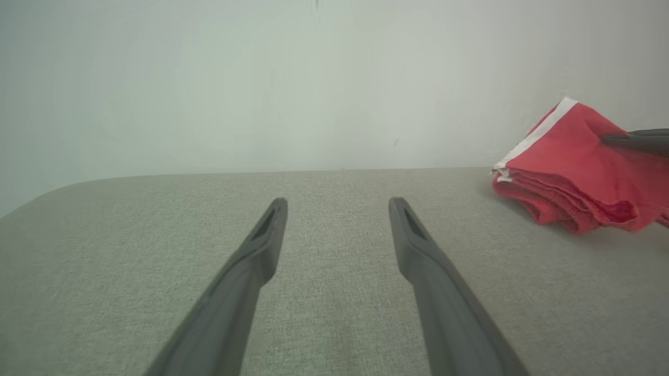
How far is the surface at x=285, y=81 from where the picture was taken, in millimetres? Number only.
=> 478
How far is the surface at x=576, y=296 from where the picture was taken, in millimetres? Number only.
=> 200
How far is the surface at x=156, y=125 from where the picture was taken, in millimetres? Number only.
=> 475
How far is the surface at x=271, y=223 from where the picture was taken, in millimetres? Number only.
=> 89
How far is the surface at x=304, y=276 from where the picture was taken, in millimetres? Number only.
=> 203
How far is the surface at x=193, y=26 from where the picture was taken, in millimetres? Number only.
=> 413
